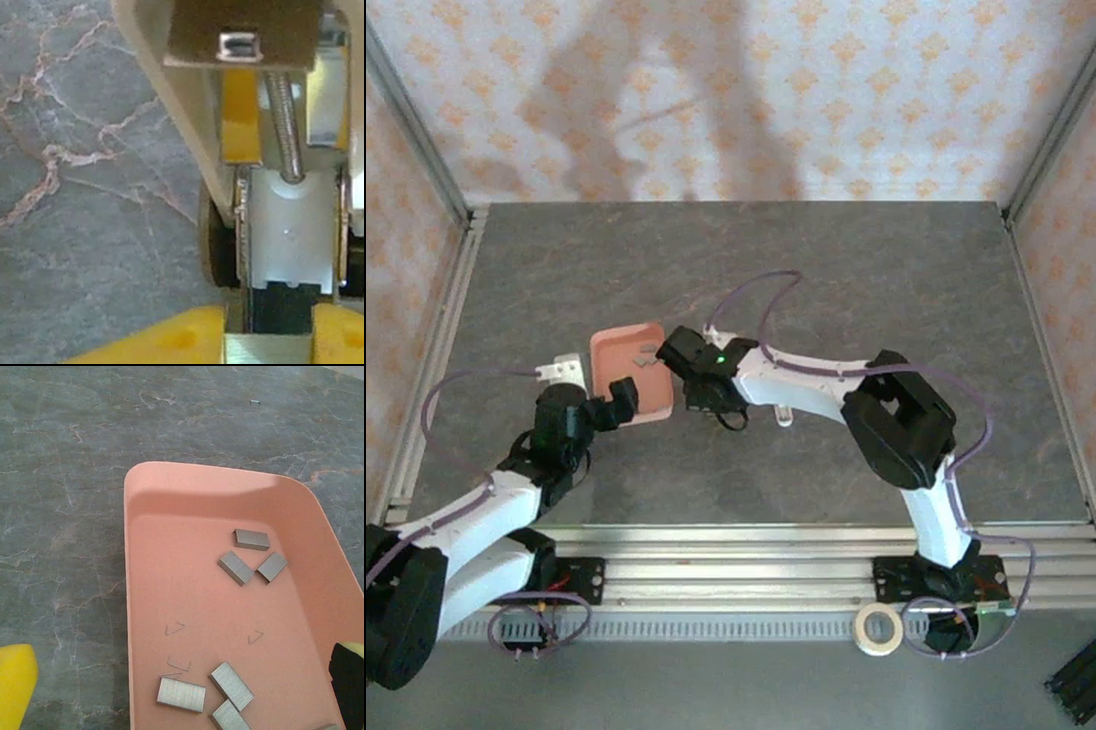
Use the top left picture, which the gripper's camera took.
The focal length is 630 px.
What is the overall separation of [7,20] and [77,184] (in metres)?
0.035

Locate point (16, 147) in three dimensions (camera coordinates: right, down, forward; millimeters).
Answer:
(-32, -7, 130)

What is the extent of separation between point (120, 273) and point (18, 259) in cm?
2.2

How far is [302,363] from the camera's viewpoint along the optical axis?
0.312 ft

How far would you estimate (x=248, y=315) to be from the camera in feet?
0.326

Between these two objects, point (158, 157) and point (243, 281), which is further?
point (158, 157)

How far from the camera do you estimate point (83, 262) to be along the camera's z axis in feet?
0.426

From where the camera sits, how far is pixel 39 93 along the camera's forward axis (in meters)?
0.126

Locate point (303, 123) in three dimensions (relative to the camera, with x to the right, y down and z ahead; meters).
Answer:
(0.016, -0.008, 0.081)

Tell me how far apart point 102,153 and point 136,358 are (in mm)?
54

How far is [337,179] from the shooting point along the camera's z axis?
0.299 ft

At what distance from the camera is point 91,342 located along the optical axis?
13.3 cm

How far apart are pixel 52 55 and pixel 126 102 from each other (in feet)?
0.058

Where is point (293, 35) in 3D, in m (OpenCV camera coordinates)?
(0.010, -0.013, 0.054)

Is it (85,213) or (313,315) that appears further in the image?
(85,213)

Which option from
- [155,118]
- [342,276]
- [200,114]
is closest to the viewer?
[200,114]

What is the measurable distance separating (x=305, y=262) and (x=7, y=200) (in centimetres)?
6.5

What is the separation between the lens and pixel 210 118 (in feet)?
0.257

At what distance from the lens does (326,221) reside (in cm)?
9.4

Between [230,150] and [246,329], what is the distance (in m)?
0.031

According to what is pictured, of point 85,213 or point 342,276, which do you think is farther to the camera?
point 85,213

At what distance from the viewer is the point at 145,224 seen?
0.410 ft

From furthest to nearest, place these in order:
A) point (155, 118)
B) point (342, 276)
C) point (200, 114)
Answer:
point (155, 118) > point (342, 276) > point (200, 114)
